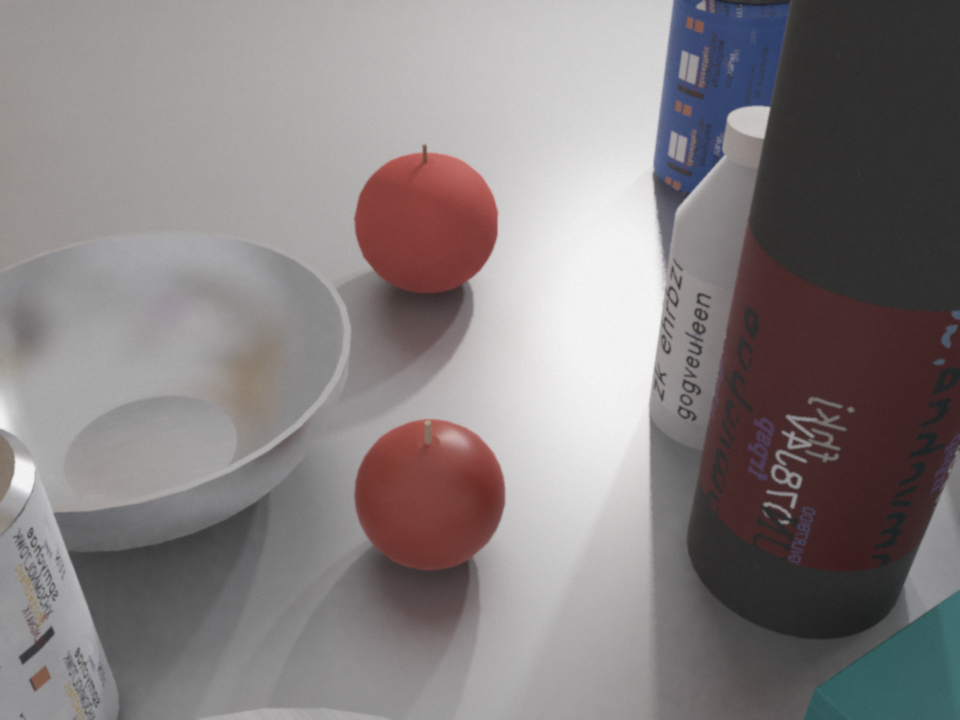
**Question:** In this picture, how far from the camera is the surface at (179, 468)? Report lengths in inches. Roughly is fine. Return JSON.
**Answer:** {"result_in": 18}

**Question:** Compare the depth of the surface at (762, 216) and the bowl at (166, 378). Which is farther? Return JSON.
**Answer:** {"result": "bowl at (166, 378)"}

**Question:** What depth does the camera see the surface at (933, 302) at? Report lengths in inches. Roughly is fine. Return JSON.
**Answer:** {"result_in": 11}

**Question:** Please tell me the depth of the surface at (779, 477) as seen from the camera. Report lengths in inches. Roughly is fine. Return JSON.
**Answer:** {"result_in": 14}

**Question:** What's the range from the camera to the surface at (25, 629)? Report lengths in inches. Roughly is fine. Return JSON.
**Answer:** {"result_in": 12}

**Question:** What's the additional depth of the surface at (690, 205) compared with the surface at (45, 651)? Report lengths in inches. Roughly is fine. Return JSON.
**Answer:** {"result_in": 5}

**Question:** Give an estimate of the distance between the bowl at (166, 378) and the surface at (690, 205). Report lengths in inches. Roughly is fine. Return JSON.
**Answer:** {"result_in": 11}

